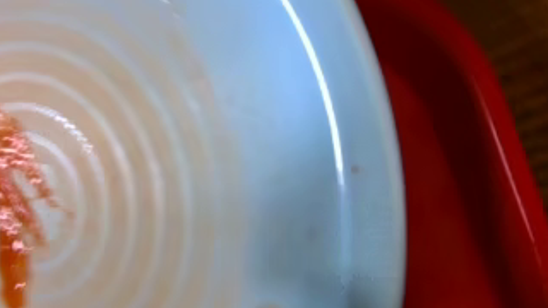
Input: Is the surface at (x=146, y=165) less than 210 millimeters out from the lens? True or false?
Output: True
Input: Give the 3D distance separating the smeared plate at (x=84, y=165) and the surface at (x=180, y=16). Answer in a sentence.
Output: Going straight from the smeared plate at (x=84, y=165) to the surface at (x=180, y=16) covers 40 millimeters.
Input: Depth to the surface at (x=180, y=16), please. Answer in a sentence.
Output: The surface at (x=180, y=16) is at a depth of 113 millimeters.
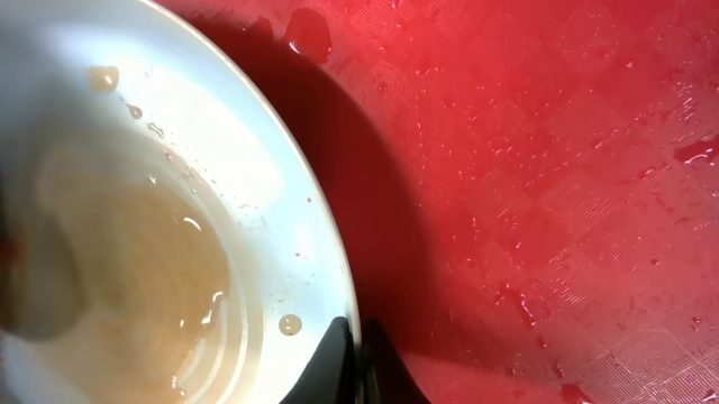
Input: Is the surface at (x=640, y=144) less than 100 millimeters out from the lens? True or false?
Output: True
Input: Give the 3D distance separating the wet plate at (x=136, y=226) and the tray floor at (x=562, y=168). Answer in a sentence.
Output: Going straight from the wet plate at (x=136, y=226) to the tray floor at (x=562, y=168) covers 120 millimeters.
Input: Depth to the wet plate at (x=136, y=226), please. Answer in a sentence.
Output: The wet plate at (x=136, y=226) is at a depth of 113 millimeters.
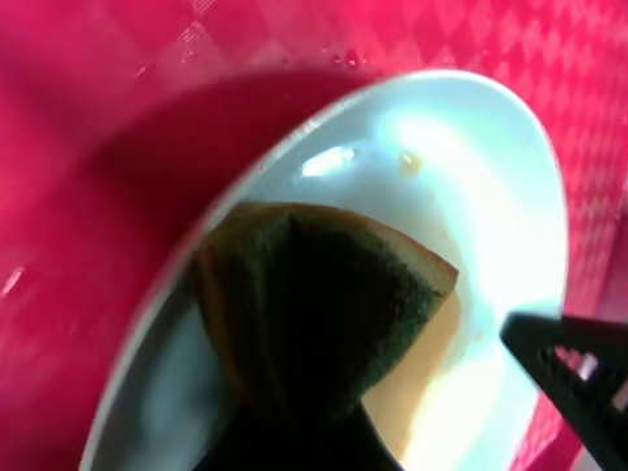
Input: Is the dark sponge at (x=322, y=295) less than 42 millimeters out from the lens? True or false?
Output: False
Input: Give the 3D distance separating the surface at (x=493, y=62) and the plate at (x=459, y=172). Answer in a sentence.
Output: Going straight from the surface at (x=493, y=62) to the plate at (x=459, y=172) covers 42 millimeters.
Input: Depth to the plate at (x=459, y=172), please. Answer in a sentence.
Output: The plate at (x=459, y=172) is at a depth of 141 millimeters.
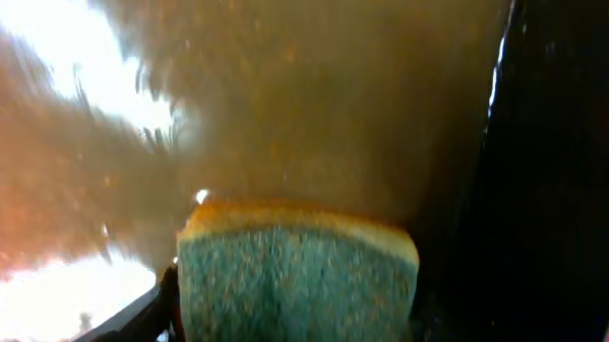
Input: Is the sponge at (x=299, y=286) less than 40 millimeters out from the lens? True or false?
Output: False
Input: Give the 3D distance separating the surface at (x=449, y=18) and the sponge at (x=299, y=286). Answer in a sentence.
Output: Going straight from the surface at (x=449, y=18) to the sponge at (x=299, y=286) covers 79 millimeters.
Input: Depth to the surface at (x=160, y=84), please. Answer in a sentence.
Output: The surface at (x=160, y=84) is at a depth of 86 millimeters.
